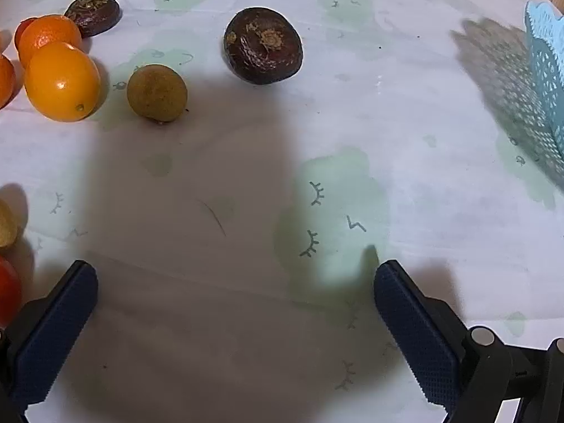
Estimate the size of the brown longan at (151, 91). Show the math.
True size ≈ 2.9 cm
Opposite edges: (127, 83), (187, 103)
Size in pixels = sqrt((187 - 127)^2 + (103 - 83)^2) = 63 px
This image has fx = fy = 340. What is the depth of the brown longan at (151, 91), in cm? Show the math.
Depth = focal length * true size / size in pixels = 340 * 2.9 / 63 = 15.7 cm
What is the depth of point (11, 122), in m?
0.161
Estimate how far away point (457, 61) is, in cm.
19.0
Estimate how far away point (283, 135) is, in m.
0.151
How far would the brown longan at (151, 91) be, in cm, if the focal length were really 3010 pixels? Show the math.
Depth = focal length * true size / size in pixels = 3010 * 2.9 / 63 = 138.6 cm
